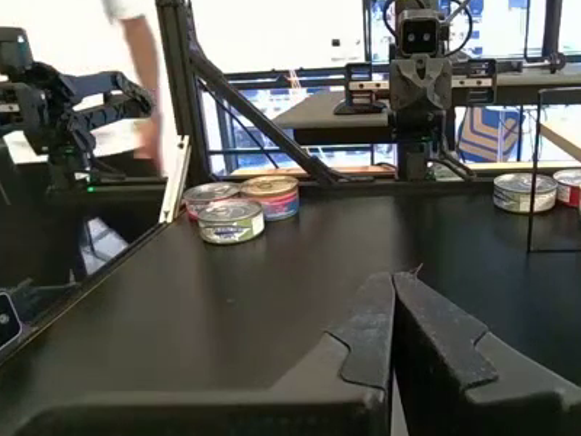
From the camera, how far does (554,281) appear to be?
0.430 m

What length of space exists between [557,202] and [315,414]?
68.5cm

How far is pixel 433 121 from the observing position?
2.283ft

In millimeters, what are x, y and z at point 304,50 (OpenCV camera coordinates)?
(99, -1109, 3099)

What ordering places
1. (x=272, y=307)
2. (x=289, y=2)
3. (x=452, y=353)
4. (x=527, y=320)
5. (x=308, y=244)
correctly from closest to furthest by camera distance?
1. (x=452, y=353)
2. (x=527, y=320)
3. (x=272, y=307)
4. (x=308, y=244)
5. (x=289, y=2)

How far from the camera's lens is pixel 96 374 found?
37.5 centimetres

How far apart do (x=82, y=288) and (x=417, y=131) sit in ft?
1.635

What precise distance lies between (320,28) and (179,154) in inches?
100.30

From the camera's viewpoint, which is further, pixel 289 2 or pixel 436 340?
pixel 289 2

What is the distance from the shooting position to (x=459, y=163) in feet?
2.459

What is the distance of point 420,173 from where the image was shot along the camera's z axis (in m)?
0.728

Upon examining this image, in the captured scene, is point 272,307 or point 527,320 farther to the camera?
point 272,307

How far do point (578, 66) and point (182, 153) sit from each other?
883 mm

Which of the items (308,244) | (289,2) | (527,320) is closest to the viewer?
(527,320)

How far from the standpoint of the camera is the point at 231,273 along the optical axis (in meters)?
0.512

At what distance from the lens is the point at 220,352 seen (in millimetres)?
384

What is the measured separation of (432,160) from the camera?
0.740m

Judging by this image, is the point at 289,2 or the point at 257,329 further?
the point at 289,2

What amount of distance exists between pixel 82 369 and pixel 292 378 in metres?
0.371

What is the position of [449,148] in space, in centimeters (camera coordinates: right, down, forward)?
(28.7, -12.4, 81.5)

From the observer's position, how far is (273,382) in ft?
1.112

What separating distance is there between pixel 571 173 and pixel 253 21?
287.7 cm

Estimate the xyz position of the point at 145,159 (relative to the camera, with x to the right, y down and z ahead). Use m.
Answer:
(-0.254, -0.106, 0.877)
